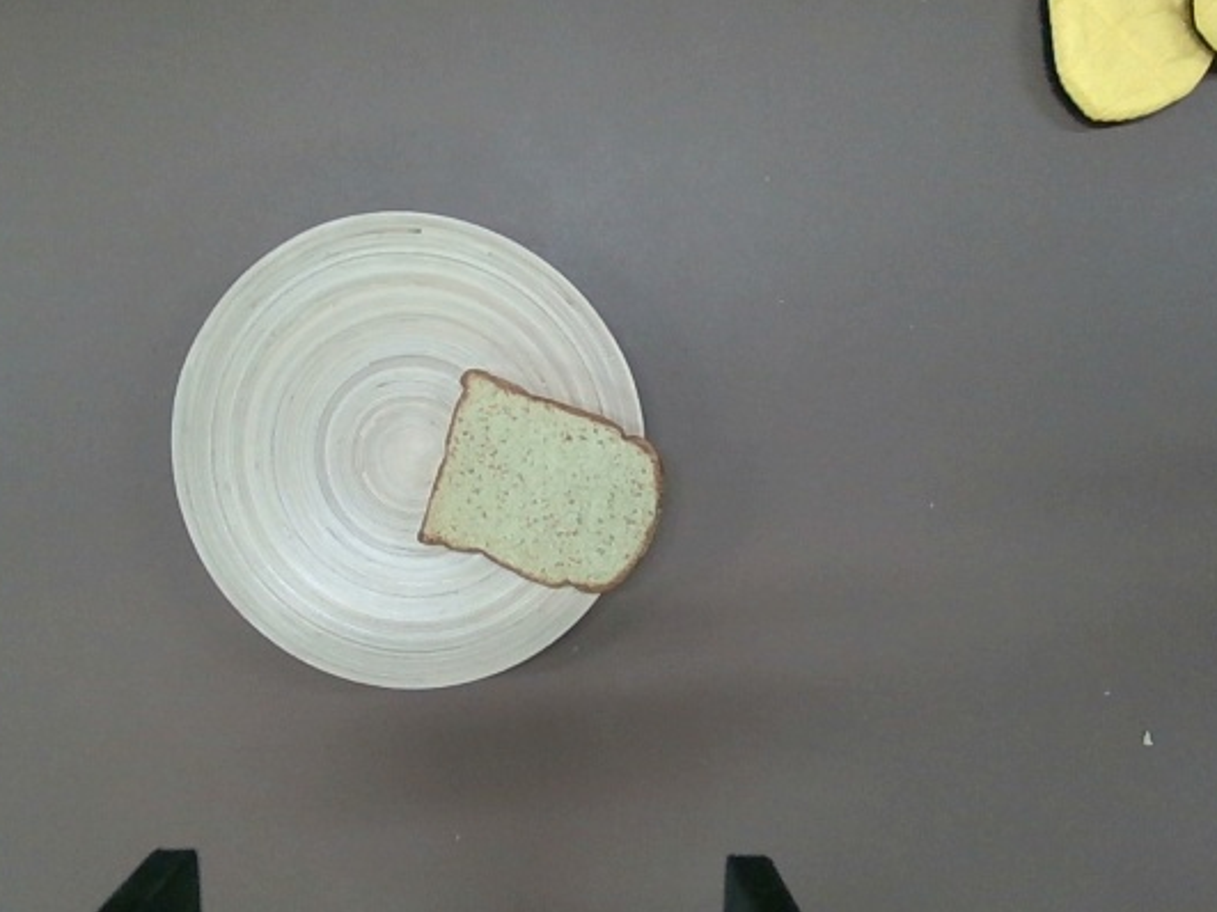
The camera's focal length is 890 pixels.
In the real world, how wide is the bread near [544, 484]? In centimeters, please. around 13.9 centimeters
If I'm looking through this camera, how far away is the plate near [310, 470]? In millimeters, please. around 585 millimeters
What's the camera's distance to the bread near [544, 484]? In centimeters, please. around 54.5 centimeters
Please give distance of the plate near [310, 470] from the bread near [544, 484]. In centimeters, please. around 15.8 centimeters
